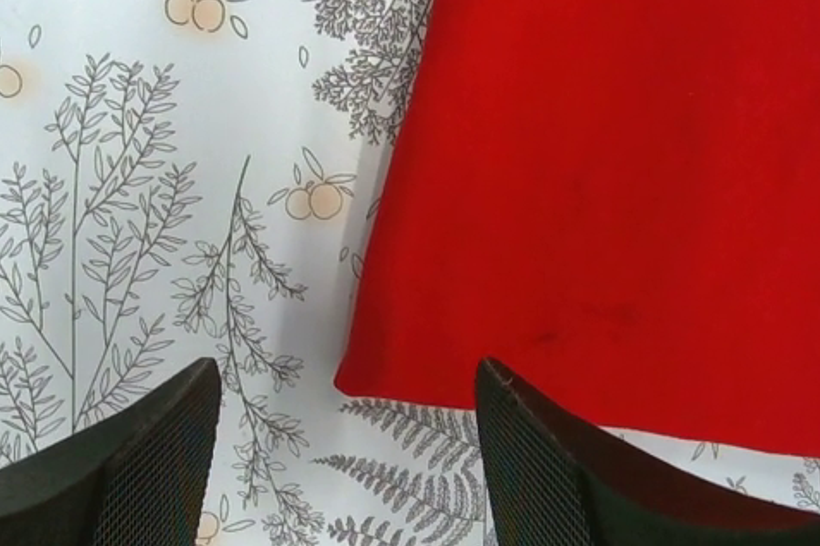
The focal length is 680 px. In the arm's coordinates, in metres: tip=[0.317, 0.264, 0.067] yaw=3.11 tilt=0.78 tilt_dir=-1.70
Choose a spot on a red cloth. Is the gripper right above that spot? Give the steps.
Red cloth: at (643, 200)
Where the gripper would land: (330, 333)
Offset right in the picture ≈ 0.089 m
Offset up in the picture ≈ 0.040 m
Picture right, in the arm's axes = (cos(yaw), sin(yaw)) = (cos(3.11), sin(3.11)) = (-1.000, 0.032)
Picture up, in the arm's axes = (-sin(yaw), cos(yaw)) = (-0.032, -1.000)
Move = offset right · picture right + offset up · picture up = 0.089 · (-1.000, 0.032) + 0.040 · (-0.032, -1.000) = (-0.090, -0.037) m
New position = tip + move = (0.317, 0.264) + (-0.090, -0.037) = (0.227, 0.227) m
Length of the move = √((-0.090)² + (-0.037)²) = 0.097 m
Lined up (within 0.02 m)? 0.097 ≥ 0.02, so no
